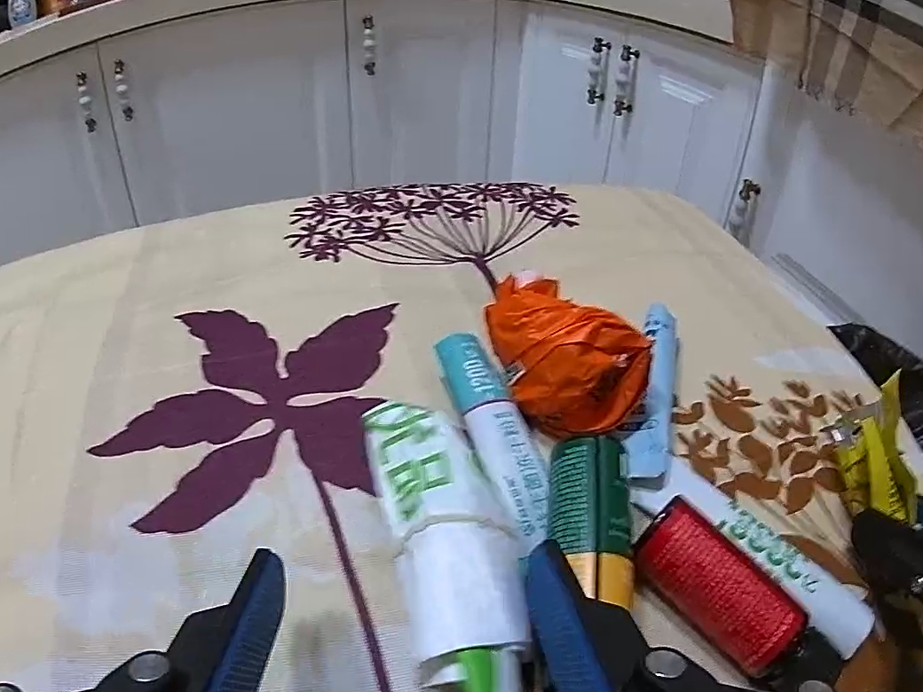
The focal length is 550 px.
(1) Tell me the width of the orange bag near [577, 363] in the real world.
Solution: ~0.039 m
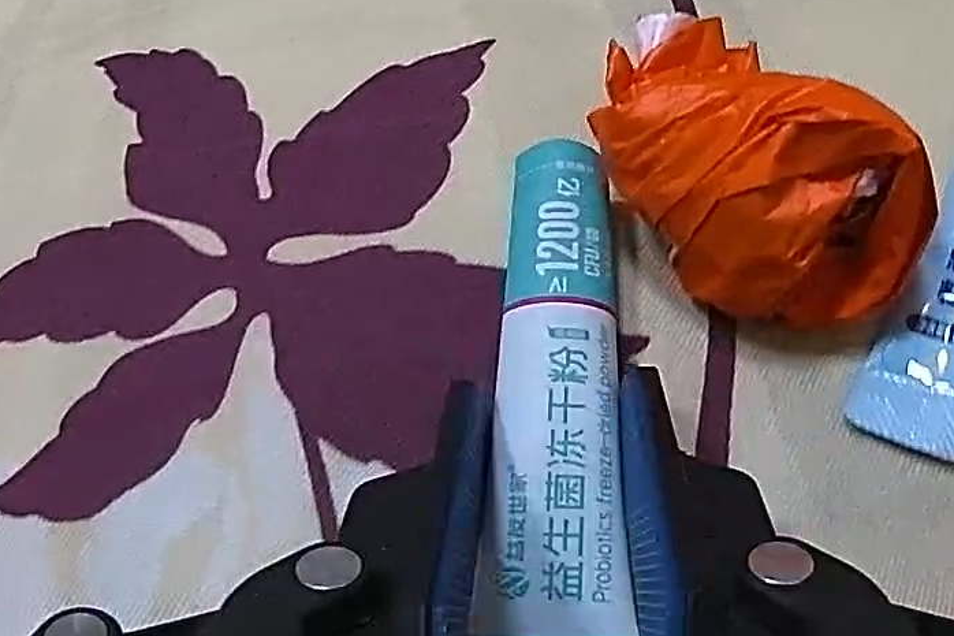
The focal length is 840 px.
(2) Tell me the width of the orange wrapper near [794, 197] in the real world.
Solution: ~0.037 m
